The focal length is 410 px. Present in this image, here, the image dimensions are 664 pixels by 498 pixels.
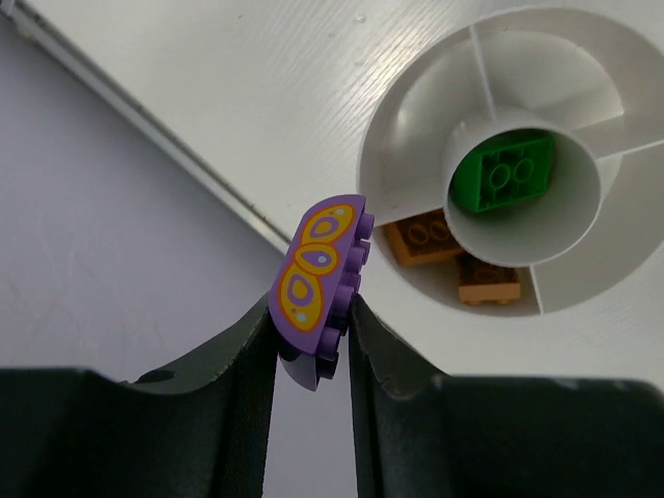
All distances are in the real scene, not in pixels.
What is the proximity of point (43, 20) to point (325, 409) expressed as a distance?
37.5 cm

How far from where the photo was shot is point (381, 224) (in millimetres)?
214

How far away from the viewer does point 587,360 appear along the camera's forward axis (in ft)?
1.053

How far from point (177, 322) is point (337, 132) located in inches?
6.82

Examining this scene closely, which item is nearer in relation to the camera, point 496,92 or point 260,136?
point 496,92

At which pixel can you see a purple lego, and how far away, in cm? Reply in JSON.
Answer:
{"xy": [316, 276], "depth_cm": 13.2}

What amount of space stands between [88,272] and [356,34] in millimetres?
230

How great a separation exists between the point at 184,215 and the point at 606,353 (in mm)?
357

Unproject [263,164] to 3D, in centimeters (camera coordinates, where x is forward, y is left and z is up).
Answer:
(31.9, 5.3, 6.8)

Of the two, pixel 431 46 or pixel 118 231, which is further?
pixel 118 231

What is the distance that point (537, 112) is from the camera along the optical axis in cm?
23.7

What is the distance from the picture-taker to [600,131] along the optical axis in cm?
22.4

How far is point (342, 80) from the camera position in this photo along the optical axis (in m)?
0.279

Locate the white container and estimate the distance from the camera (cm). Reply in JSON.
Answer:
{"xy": [538, 73], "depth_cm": 23.3}

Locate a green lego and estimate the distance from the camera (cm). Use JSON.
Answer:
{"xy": [505, 176], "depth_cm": 21.0}

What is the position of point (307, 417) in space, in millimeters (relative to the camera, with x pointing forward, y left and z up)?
(287, 16, -118)

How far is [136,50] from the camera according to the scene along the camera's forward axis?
0.305 m

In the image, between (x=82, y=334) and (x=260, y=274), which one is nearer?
(x=82, y=334)

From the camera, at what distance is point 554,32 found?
0.694 ft

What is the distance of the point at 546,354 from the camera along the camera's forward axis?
1.074 ft
